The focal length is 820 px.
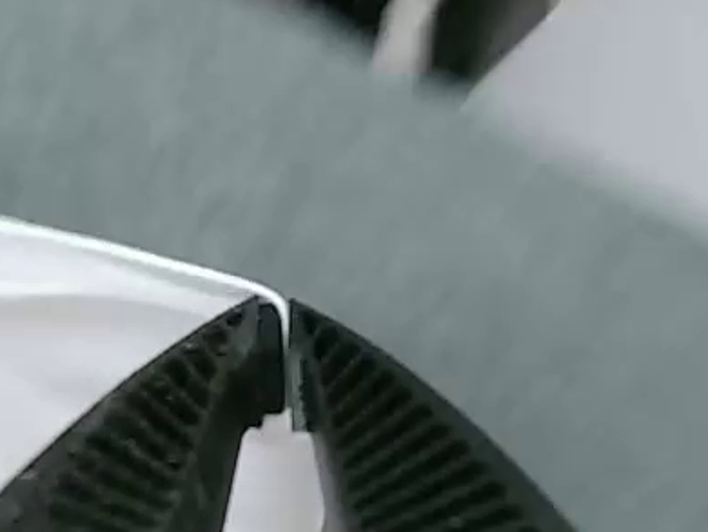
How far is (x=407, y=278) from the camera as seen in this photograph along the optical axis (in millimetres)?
506

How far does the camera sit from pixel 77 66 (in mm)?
465

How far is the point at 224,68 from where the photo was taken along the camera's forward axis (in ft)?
1.674

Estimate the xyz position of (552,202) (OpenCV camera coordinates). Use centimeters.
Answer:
(13.9, -4.5, 58.6)

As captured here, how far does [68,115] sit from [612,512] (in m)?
0.388

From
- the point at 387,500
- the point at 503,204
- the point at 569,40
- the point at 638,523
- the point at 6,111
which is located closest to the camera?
the point at 387,500

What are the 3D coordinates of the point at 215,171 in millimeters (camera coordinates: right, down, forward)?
(-81, -55, 476)

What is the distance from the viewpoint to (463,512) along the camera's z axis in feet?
0.306

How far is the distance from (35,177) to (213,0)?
180mm

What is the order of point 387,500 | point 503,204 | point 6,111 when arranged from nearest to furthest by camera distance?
point 387,500 → point 6,111 → point 503,204

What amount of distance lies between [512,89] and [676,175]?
397 mm

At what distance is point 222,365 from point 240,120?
399 millimetres

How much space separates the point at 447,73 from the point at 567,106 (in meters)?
0.357

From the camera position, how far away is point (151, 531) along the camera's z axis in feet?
0.290

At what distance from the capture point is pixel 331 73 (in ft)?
1.791

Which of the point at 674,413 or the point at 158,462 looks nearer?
the point at 158,462

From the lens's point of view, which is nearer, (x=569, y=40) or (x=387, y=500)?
(x=387, y=500)

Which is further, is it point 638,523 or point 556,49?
point 556,49

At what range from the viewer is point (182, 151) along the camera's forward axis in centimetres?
47.2

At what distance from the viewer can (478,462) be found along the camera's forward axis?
0.100 metres

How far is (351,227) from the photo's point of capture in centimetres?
50.3

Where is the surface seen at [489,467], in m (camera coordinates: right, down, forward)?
(0.016, 0.023, 0.099)

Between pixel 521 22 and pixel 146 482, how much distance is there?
1.192 m
